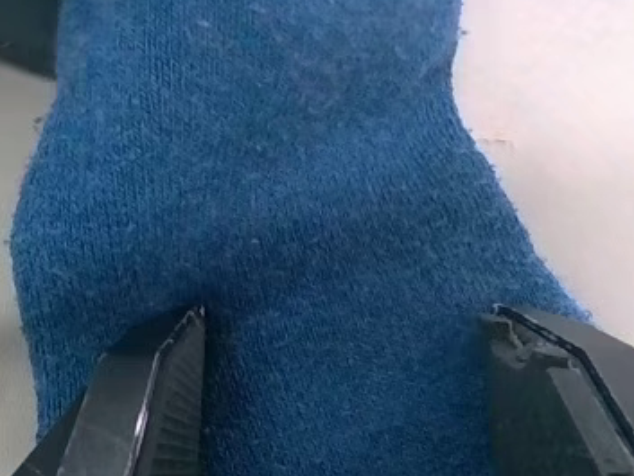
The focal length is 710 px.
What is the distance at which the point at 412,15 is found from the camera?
11.0cm

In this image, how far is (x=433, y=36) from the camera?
11.4cm

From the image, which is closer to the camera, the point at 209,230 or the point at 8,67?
the point at 209,230

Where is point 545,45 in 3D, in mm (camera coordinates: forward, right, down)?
(163, 51, -43)

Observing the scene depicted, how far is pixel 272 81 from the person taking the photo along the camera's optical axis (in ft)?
0.317

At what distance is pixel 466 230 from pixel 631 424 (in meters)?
0.045

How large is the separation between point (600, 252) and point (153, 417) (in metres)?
0.095

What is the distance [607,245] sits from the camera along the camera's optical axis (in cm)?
13.4

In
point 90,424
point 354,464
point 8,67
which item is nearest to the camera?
point 90,424

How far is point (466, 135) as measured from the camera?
0.113 m

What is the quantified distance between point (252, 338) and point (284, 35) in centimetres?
4.1

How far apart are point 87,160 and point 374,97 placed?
0.043 meters

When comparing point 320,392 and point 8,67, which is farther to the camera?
point 8,67

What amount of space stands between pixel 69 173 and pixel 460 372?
0.191ft

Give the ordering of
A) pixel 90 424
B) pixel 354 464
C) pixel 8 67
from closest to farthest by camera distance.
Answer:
1. pixel 90 424
2. pixel 354 464
3. pixel 8 67

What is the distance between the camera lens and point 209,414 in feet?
0.300

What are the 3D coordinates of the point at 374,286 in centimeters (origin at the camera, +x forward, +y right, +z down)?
(10.0, 0.8, 0.7)

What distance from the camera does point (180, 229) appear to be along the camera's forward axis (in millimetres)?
92

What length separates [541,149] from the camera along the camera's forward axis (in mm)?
144

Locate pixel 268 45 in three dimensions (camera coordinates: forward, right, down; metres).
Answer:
(0.096, -0.007, -0.026)

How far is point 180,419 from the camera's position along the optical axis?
7.9cm

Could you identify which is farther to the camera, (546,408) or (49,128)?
(49,128)

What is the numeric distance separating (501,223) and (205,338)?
47 mm
